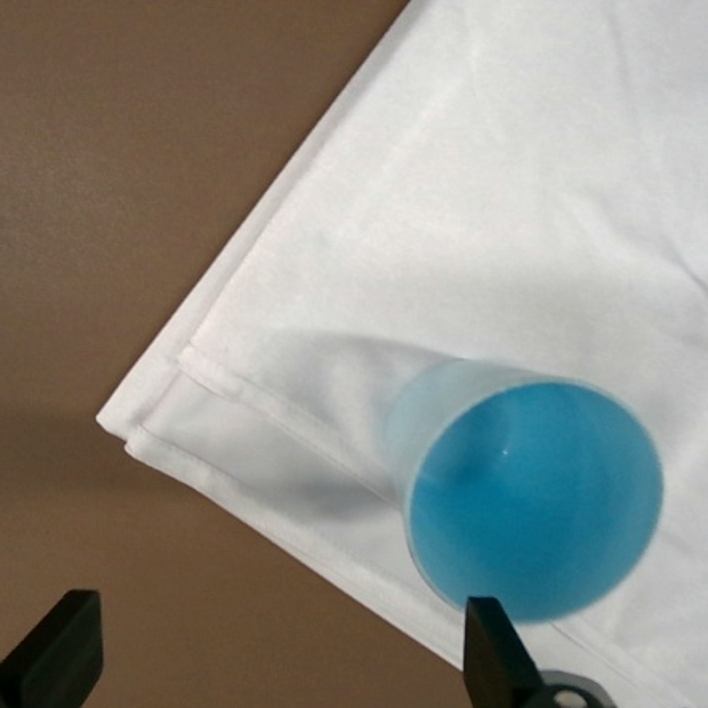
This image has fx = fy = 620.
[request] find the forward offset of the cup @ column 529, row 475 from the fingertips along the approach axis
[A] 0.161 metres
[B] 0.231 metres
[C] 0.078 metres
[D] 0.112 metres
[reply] C
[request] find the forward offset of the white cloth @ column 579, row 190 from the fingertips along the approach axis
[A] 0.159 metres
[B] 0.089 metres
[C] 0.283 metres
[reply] B
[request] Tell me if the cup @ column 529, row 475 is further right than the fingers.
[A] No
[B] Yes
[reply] B
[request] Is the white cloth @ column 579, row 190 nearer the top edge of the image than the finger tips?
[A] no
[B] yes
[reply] B
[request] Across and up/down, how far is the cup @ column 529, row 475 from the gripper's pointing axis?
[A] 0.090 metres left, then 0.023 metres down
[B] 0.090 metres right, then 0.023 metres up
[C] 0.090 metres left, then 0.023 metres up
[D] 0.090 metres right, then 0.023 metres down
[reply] B
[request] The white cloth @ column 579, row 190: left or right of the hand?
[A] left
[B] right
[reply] B
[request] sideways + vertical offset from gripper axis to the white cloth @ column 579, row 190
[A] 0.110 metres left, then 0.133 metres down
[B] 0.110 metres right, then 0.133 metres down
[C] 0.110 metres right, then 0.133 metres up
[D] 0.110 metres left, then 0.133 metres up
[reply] C
